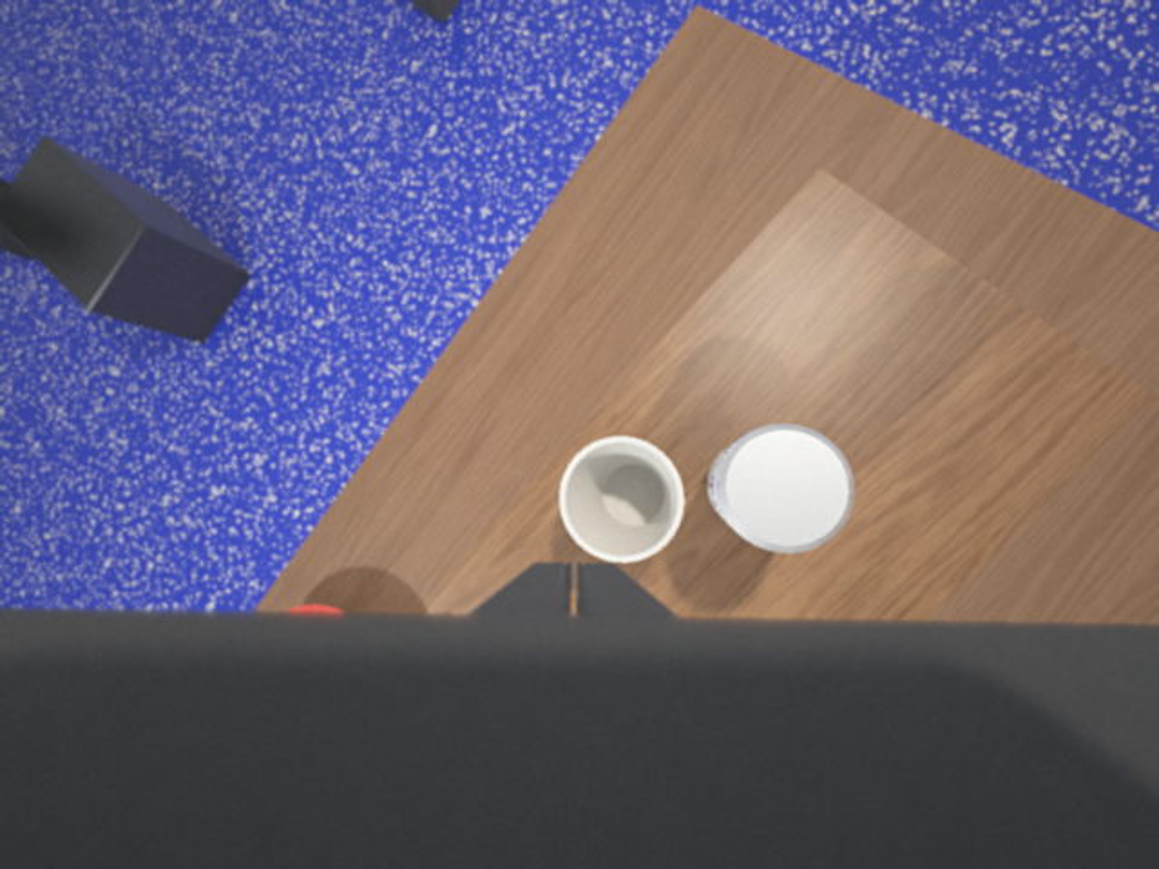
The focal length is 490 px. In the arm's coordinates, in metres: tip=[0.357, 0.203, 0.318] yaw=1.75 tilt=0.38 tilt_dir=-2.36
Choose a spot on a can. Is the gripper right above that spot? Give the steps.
Can: pixel (783, 487)
Going straight down, the gripper lands at: (655, 504)
Error right in the picture ~ 0.071 m
Error up in the picture ~ 0.017 m
Picture right, in the arm's axes = (cos(yaw), sin(yaw)) = (cos(1.75), sin(1.75)) = (-0.178, 0.984)
Picture up, in the arm's axes = (-sin(yaw), cos(yaw)) = (-0.984, -0.178)
Move = error right * picture right + error up * picture up = 0.071 * (-0.178, 0.984) + 0.017 * (-0.984, -0.178) = (-0.029, 0.067) m
New position = tip + move = (0.357, 0.203) + (-0.029, 0.067) = (0.328, 0.270) m
Distance to move = sqrt((-0.029)**2 + 0.067**2) = 0.073 m
Lined up (within 0.02 m)? 0.073 >= 0.02, so no
